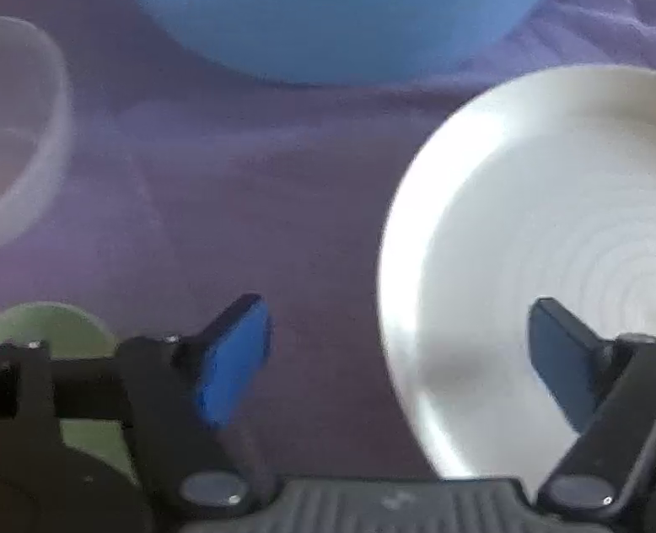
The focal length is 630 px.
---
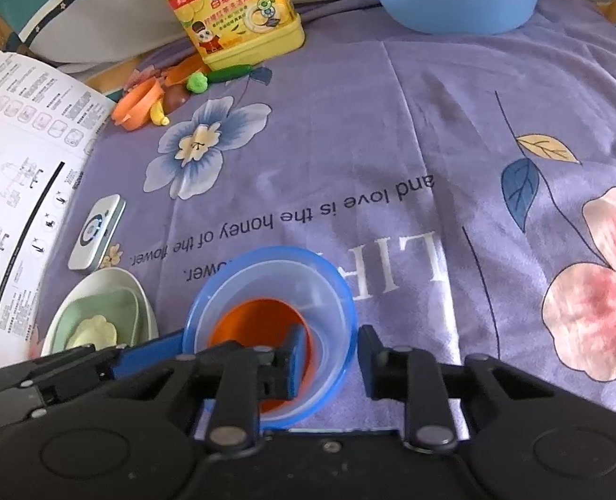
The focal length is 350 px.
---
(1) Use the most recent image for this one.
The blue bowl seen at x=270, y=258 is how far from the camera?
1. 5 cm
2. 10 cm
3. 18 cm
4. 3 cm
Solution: 3.
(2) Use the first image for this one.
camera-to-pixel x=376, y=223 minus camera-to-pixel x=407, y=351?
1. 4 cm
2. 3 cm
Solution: 1.
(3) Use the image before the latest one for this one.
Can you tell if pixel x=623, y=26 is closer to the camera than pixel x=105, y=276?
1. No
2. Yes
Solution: 1.
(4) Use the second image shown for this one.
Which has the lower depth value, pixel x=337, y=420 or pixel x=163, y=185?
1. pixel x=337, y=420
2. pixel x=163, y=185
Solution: 1.
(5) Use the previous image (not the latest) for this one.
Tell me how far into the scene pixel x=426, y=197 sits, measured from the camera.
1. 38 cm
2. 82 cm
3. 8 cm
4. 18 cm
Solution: 4.
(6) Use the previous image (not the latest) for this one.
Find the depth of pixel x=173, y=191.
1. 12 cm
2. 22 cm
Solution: 2.
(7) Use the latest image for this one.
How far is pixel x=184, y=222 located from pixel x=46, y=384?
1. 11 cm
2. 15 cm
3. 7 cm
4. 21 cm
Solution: 4.
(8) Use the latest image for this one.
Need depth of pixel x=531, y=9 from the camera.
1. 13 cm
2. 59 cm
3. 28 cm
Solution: 3.
